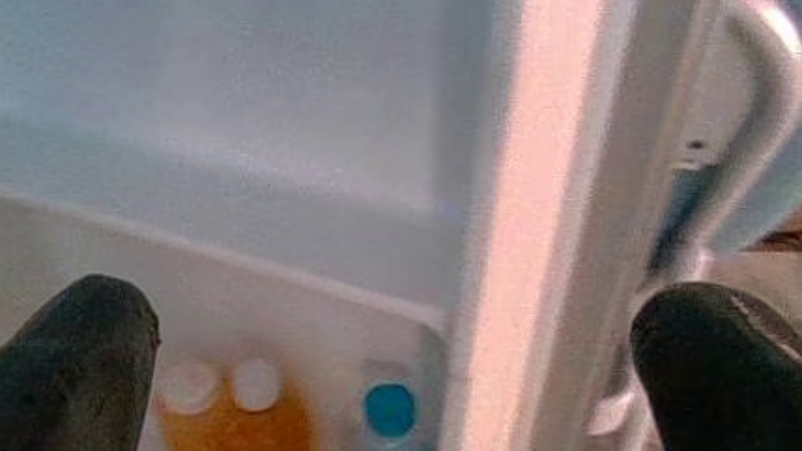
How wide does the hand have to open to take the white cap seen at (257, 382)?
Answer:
3.2 cm
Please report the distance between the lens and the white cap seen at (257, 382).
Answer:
47.9 cm
